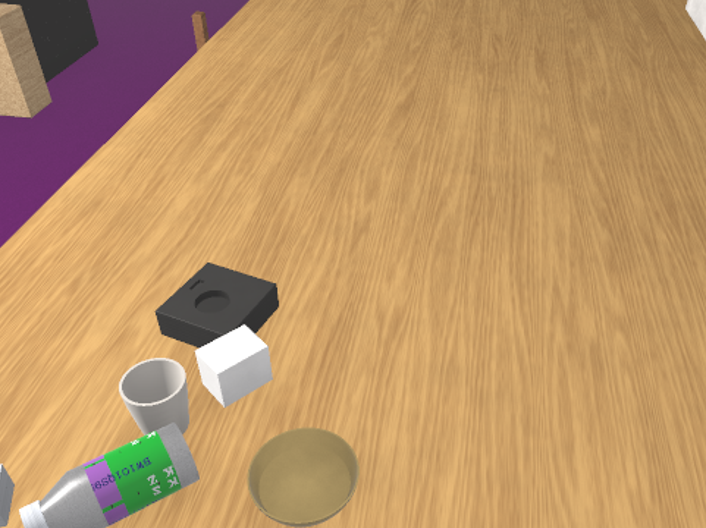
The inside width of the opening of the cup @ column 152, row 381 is 0.048 m.
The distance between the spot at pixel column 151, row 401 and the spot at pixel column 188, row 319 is 0.091 m.
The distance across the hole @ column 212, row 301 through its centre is 0.035 m.
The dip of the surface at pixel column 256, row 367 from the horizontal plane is 90 deg.
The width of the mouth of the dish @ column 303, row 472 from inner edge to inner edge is 0.085 m.
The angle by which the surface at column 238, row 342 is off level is 0 deg.
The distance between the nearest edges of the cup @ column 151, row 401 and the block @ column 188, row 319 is 0.066 m.
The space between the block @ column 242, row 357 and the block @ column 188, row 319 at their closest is 0.008 m.
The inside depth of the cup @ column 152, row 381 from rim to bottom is 0.051 m.
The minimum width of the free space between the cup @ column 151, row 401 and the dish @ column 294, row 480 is 0.075 m.
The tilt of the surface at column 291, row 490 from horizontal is 0 deg.
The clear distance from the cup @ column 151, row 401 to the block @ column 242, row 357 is 0.023 m.
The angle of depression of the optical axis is 38 deg.
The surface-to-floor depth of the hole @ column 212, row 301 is 0.009 m.
